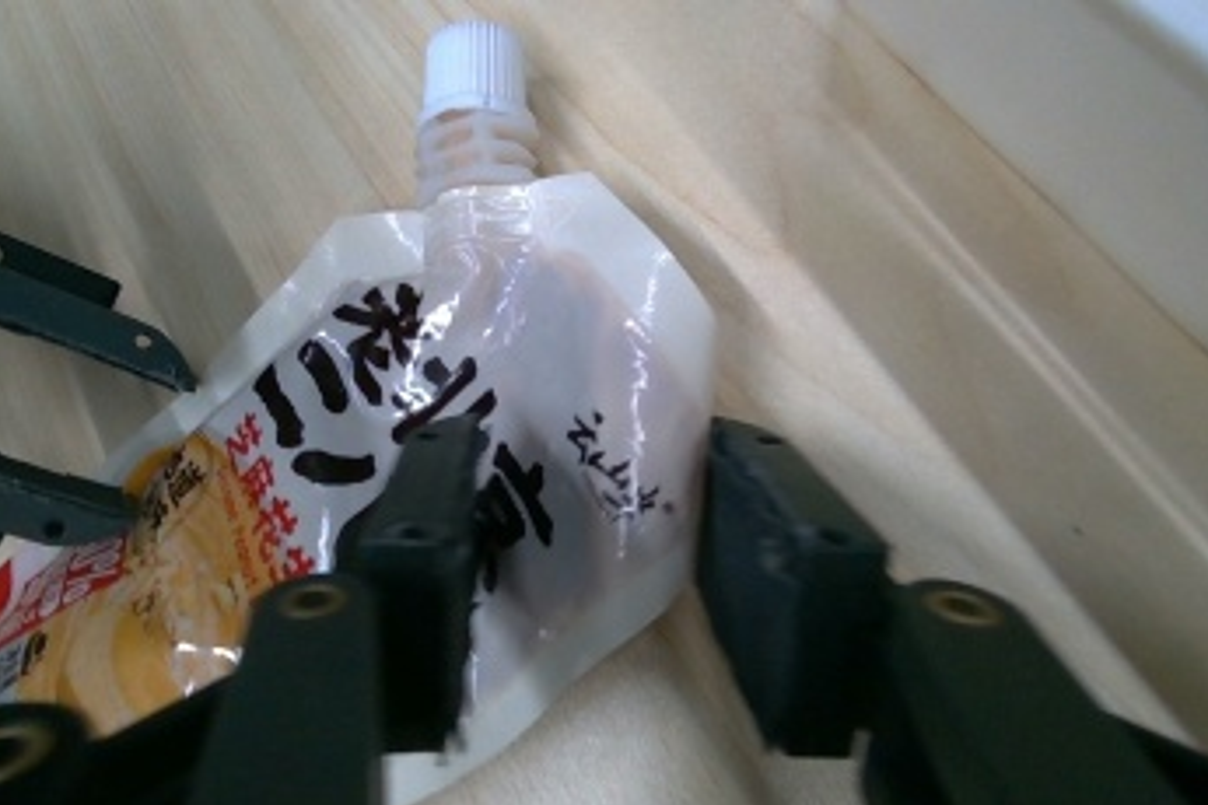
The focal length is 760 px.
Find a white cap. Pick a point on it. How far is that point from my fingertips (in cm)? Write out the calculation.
Where the fingertips would meet: pixel (573, 464), depth: about 11.2 cm
White cap: pixel (474, 61), depth: about 12.0 cm
Ahead = object depth - fingertip depth = 12.0 - 11.2 = 0.8 cm
Right of the fingertips: about -1.5 cm
Down from the fingertips: about -6.3 cm
Total distance = sqrt(ahead^2 + right^2 + down^2) = sqrt(0.8^2 + (-1.5)^2 + (-6.3)^2) = 6.5 cm
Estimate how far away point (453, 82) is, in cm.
12.1
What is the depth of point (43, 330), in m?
0.129
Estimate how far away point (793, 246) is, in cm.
11.4
